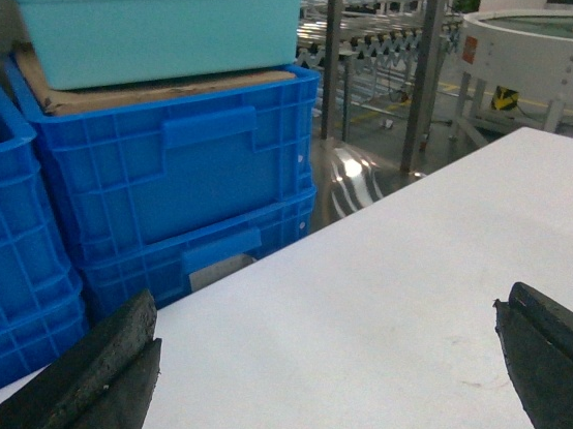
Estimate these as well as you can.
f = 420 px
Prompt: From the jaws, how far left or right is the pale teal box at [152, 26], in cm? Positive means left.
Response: +15.7

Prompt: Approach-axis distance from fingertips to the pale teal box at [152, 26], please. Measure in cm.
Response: 40.9

